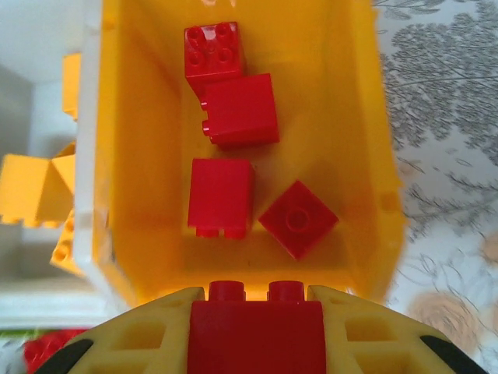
If you cut the picture in two and binned the half without the part of the orange bin near (x=365, y=116), which half, right or left, did you bin?
left
For someone standing behind the camera and looking the same way, is the orange bin near (x=365, y=116) to their left or right?
right
